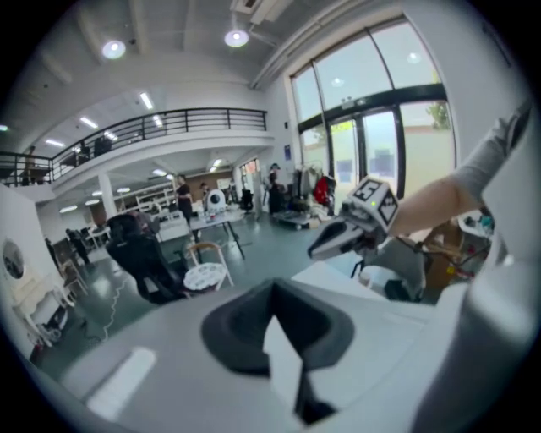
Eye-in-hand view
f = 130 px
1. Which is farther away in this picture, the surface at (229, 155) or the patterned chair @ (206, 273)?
The surface at (229, 155)
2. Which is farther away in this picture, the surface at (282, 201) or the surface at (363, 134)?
The surface at (282, 201)
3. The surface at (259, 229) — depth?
Around 3.15 m
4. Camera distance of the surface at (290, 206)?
Around 3.57 m
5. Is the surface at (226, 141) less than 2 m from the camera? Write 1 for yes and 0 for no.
0
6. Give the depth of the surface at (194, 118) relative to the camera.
Around 2.74 m
